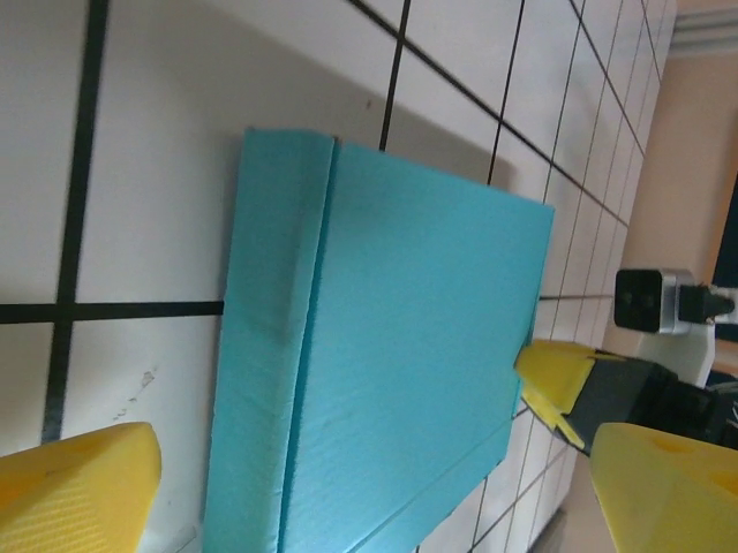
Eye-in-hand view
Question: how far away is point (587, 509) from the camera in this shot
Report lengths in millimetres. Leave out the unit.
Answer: 685

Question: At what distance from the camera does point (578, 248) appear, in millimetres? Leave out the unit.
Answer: 435

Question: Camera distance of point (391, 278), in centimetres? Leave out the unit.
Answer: 13.8

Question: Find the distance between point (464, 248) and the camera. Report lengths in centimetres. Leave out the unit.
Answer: 17.4

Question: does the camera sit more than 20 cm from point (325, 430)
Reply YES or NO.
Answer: NO

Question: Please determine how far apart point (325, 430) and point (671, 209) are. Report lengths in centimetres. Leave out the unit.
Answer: 69.5

